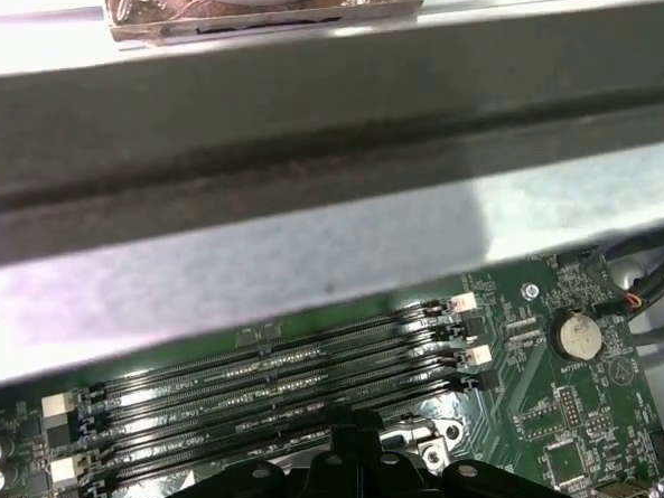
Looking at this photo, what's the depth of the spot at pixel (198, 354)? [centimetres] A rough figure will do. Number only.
17

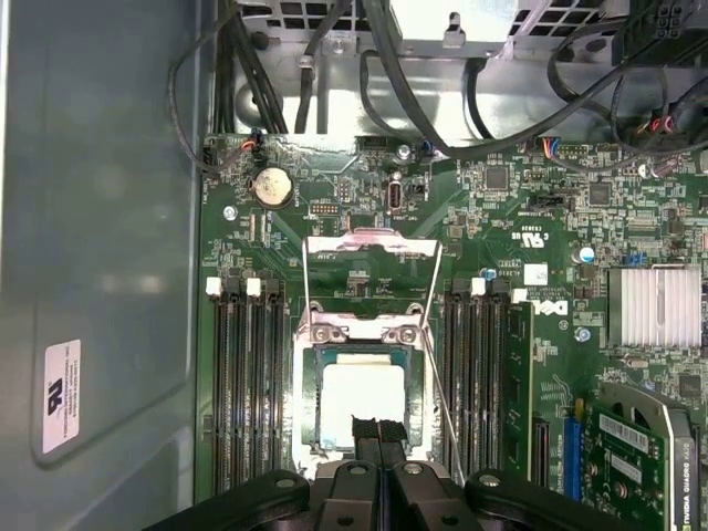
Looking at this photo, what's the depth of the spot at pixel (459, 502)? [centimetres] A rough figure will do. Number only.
10

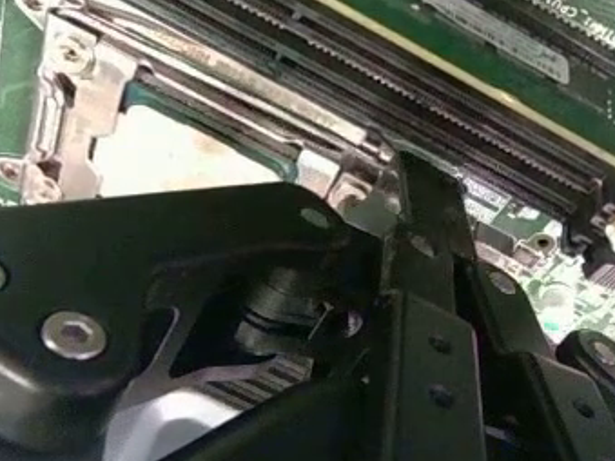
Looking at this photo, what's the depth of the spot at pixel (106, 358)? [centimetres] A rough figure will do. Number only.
7

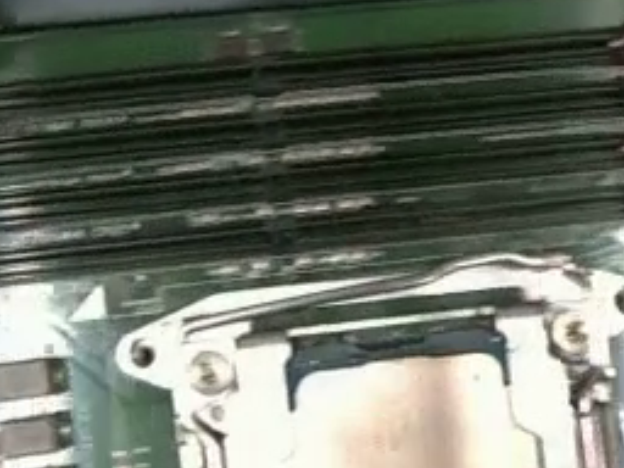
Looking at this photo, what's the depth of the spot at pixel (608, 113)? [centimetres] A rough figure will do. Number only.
19

